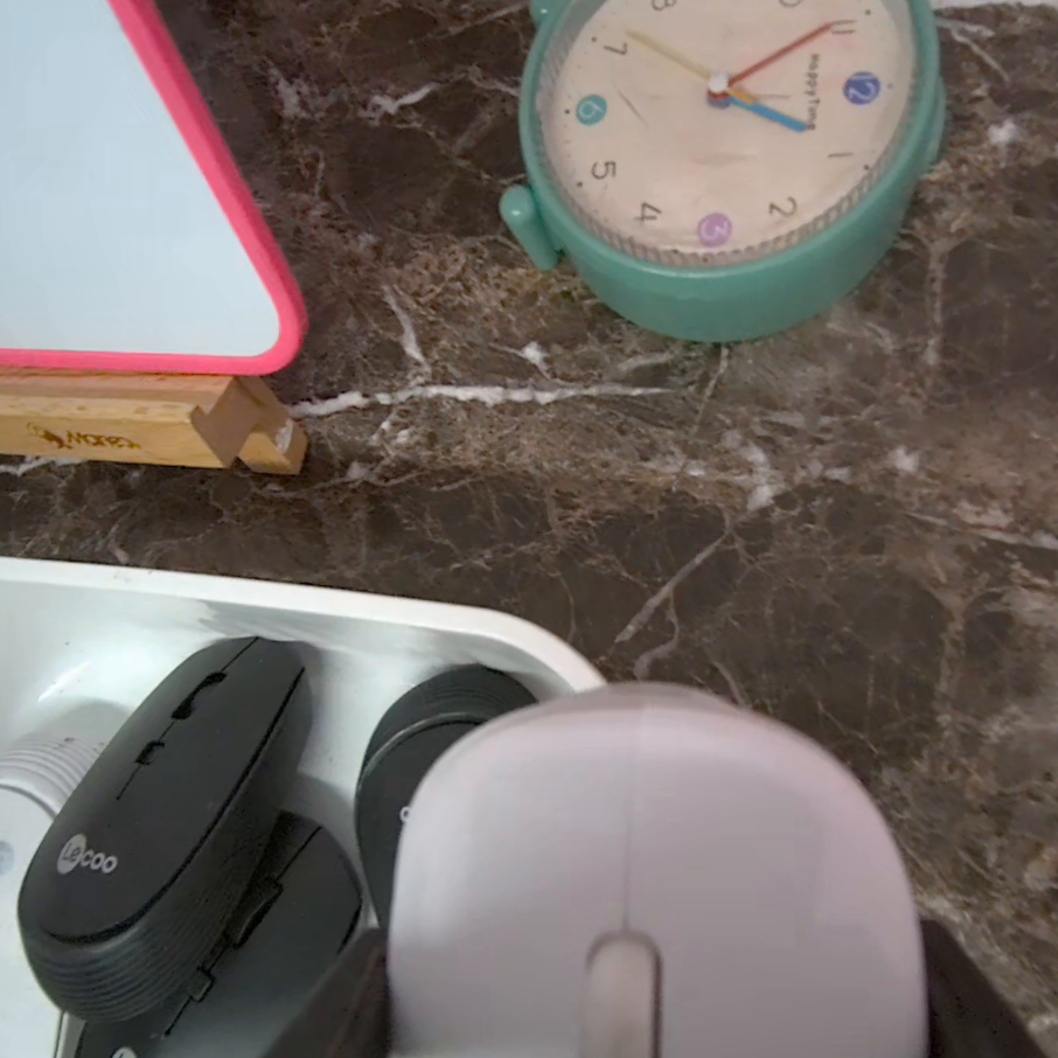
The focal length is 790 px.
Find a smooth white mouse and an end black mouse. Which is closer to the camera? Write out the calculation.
Smooth white mouse: pixel (656, 955), depth ≈ 7.3 cm
End black mouse: pixel (158, 839), depth ≈ 20.1 cm
Compare the depths: 7.3 < 20.1
Closer: smooth white mouse
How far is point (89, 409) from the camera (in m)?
0.224
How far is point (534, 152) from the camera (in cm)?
23.8
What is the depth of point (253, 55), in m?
0.324
